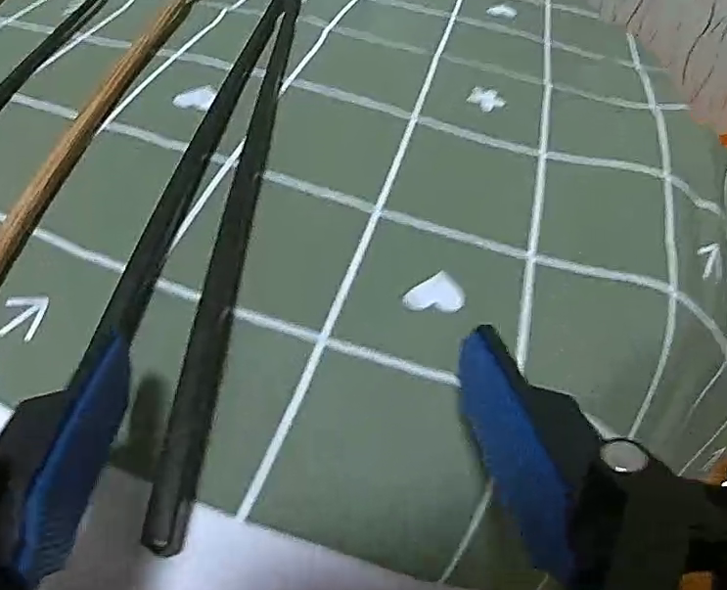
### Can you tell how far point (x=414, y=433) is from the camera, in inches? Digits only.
5.3

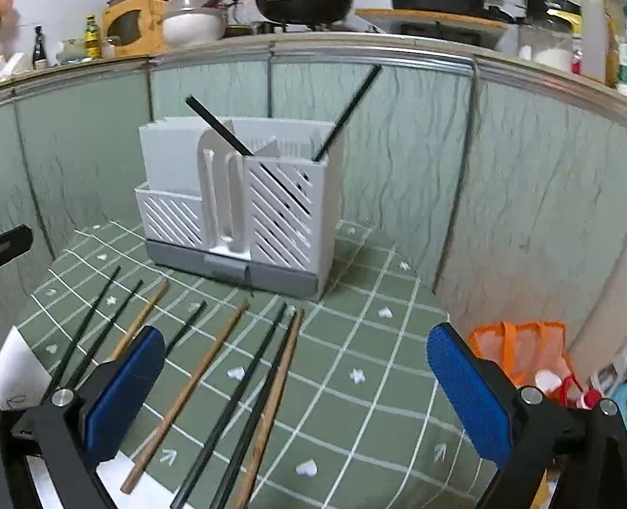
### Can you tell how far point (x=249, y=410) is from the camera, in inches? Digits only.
9.7

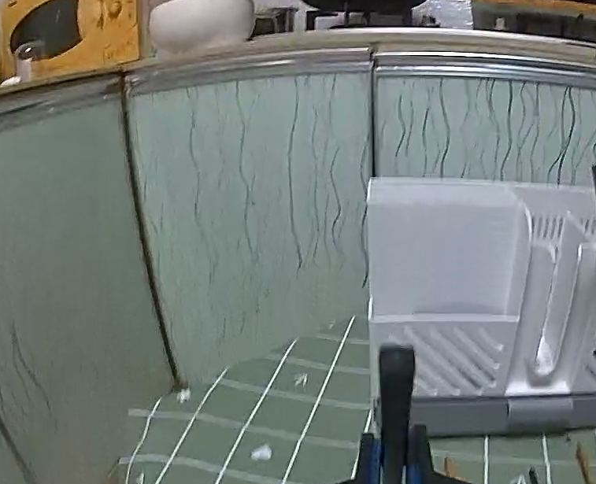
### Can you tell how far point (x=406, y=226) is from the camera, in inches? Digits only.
12.4

